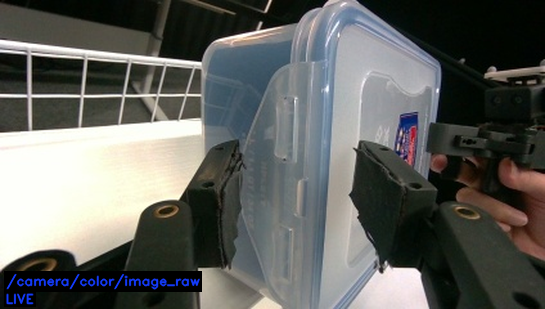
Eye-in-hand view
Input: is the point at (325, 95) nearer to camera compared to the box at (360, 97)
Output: Yep.
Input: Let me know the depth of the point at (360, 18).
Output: ~10.6 centimetres.
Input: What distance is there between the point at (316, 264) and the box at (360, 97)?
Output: ~7.4 centimetres.
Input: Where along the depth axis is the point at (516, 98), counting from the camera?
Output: ~25.2 centimetres.
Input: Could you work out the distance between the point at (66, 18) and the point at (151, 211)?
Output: ~168.4 centimetres.
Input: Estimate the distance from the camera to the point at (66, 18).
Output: ~130.1 centimetres.
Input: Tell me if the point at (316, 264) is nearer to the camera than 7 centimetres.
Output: Nope.
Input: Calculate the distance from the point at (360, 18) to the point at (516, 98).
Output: ~23.7 centimetres.
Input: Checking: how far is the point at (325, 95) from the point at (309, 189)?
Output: ~3.3 centimetres.
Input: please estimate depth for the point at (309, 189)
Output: ~9.8 centimetres.
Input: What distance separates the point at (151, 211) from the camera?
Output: ~6.7 centimetres.
